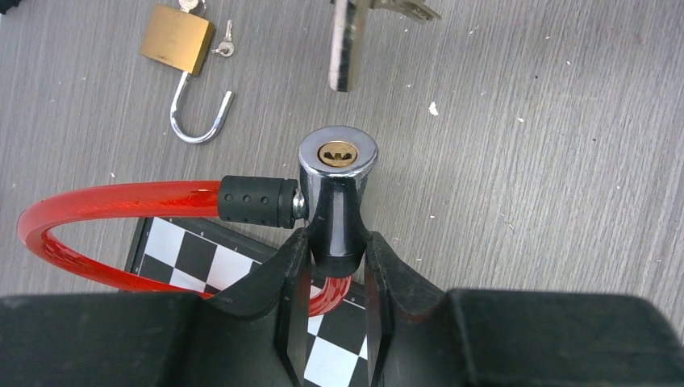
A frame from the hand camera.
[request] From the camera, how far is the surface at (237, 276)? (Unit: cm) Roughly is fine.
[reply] ~29 centimetres
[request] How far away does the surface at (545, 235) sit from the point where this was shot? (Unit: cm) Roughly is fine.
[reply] ~25 centimetres
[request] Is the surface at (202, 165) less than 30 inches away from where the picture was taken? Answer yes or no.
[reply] yes
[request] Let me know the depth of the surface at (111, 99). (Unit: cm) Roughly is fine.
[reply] ~36 centimetres
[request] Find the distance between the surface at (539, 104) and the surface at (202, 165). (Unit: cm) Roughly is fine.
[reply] ~29 centimetres
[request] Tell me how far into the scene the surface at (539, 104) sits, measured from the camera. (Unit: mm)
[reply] ~250 millimetres
